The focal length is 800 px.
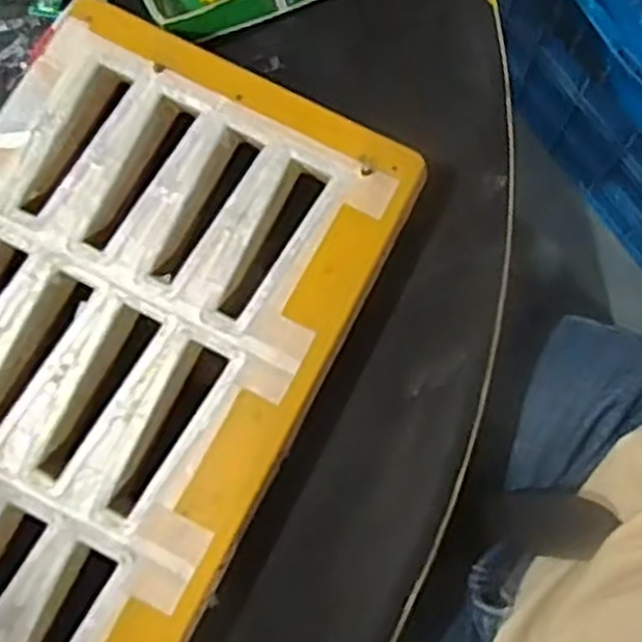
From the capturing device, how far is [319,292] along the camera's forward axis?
0.439m

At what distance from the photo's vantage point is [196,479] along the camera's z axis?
0.440 meters

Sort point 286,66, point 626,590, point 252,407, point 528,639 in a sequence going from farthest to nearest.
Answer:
point 286,66, point 252,407, point 528,639, point 626,590

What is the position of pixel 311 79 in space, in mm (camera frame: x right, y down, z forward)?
(-5, -153, 496)

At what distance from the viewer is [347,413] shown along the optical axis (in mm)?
466

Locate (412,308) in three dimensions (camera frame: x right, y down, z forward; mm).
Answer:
(55, -8, 470)

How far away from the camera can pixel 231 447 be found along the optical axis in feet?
1.441

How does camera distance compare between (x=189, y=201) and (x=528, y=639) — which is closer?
(x=528, y=639)

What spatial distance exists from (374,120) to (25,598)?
31.0cm

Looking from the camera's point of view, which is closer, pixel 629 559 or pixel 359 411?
pixel 629 559

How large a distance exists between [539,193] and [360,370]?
0.827 meters

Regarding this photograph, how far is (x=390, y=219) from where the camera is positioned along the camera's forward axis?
436 millimetres

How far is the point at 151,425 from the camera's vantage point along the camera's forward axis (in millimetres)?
445

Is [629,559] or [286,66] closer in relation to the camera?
[629,559]

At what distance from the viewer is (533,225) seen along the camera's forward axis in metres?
1.200

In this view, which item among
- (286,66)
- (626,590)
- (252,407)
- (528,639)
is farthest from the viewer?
(286,66)

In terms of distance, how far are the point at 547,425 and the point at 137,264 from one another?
267 millimetres

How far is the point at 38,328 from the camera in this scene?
0.460 m

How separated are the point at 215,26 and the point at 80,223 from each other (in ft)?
0.455

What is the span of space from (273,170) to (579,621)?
0.271 metres

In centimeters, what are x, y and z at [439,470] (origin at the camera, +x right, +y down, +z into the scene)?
(6.9, 8.2, 46.1)

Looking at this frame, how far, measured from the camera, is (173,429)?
446 mm

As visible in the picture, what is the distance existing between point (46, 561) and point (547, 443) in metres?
0.286
